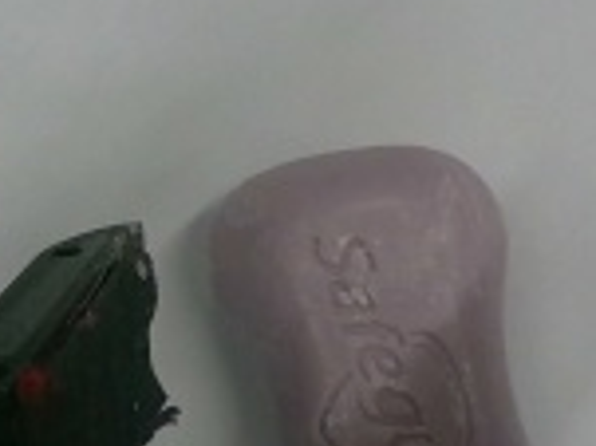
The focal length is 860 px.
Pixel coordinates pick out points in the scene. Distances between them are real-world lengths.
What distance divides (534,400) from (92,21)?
0.387 ft

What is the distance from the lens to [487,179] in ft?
0.562

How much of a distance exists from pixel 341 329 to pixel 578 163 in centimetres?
7.1

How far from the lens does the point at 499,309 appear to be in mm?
140

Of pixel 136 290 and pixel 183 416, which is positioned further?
pixel 183 416

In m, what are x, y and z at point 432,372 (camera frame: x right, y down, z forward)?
(0.020, 0.023, 0.128)

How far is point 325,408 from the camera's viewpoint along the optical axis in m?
0.127

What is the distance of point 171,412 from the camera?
6.20 inches

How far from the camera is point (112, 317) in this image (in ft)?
0.303

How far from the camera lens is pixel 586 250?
0.546 feet

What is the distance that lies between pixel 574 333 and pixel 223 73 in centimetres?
8.8

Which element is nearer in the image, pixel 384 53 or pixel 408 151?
pixel 408 151

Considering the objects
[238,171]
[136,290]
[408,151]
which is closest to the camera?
[136,290]

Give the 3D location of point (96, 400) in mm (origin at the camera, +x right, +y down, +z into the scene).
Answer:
(-20, 18, 87)

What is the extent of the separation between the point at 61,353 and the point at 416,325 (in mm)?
65

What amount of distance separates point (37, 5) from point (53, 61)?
0.045ft

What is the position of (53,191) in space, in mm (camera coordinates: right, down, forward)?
(-48, -6, 171)

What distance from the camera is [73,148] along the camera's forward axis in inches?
6.85

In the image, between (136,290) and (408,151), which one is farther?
(408,151)

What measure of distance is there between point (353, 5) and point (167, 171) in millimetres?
53

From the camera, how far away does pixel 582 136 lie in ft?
0.571

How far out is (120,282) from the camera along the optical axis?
0.096 meters

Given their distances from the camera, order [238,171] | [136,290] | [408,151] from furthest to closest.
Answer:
[238,171]
[408,151]
[136,290]
